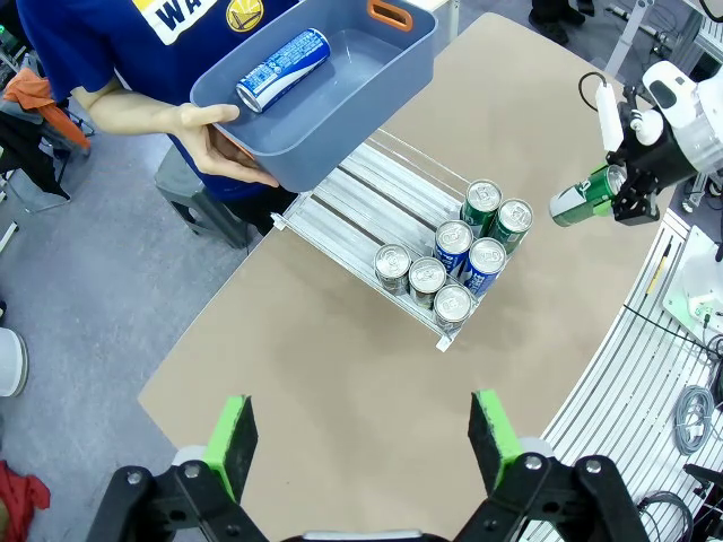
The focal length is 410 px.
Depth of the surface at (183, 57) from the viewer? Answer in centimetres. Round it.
Roughly 49 centimetres.

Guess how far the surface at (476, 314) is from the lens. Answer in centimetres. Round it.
The surface at (476, 314) sits about 65 centimetres away.

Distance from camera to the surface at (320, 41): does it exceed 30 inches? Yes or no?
no

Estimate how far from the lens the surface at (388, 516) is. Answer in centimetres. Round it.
About 58 centimetres from the camera.

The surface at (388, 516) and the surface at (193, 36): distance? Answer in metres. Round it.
I get 0.80 metres.

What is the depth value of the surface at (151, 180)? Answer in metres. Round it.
Around 1.88 metres.

